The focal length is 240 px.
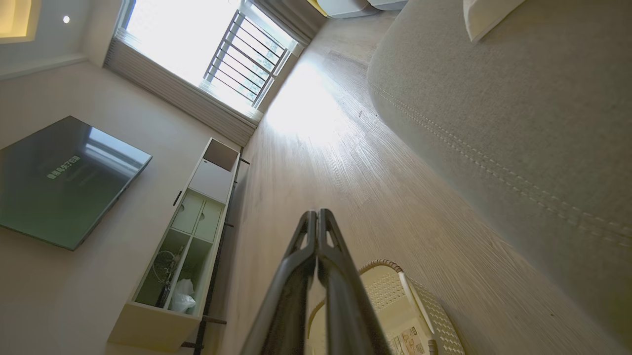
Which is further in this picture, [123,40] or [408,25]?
[123,40]

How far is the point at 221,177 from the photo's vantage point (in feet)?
6.999

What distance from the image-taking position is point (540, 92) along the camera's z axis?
6.34 inches

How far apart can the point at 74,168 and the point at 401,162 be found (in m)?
2.210

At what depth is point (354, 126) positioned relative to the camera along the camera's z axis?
1.134 metres

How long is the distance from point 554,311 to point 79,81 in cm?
383.1

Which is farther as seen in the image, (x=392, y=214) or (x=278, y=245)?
(x=278, y=245)

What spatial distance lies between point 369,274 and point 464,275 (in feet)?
0.612

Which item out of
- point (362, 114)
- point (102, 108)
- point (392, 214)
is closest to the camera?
point (392, 214)

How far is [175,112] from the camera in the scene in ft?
10.415

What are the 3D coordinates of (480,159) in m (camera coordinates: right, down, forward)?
(0.136, -0.014, 0.199)

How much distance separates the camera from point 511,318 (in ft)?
1.270

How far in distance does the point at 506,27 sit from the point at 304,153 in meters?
1.335

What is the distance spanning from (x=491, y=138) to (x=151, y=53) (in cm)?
384.1

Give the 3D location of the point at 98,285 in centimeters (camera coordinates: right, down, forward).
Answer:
(-125.6, 62.9, 137.2)

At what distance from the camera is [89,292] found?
132.4 centimetres

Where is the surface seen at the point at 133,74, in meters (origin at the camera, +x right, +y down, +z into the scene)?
(-2.257, -1.282, 2.980)

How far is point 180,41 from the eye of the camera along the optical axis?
3.047 metres

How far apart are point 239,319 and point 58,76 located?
3.125 m

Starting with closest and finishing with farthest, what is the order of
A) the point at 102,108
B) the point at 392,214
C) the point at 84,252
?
the point at 392,214 < the point at 84,252 < the point at 102,108

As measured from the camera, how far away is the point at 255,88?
3.462 m

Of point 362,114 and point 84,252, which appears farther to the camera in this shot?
point 84,252

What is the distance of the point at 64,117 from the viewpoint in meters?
2.074
